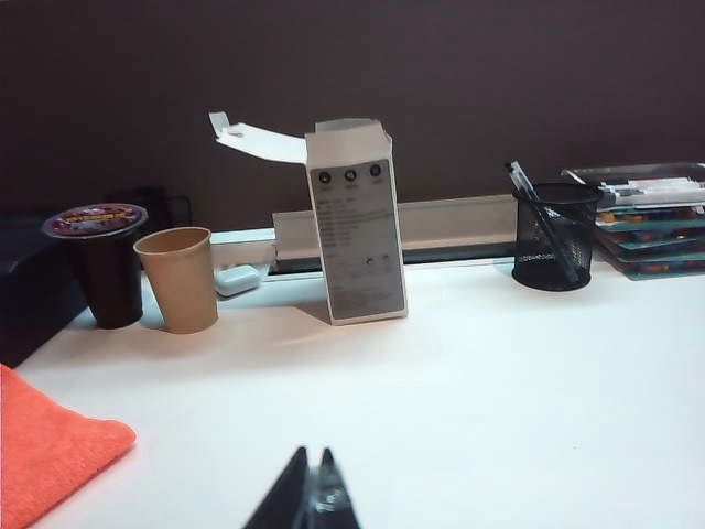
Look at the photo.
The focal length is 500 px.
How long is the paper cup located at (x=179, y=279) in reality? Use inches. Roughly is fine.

Approximately 4 inches.

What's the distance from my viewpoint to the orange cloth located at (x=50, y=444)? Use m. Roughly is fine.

Around 0.36 meters.

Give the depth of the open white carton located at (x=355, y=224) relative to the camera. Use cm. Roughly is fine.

That's 47 centimeters.

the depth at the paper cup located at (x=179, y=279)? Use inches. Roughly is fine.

It's roughly 19 inches from the lens.

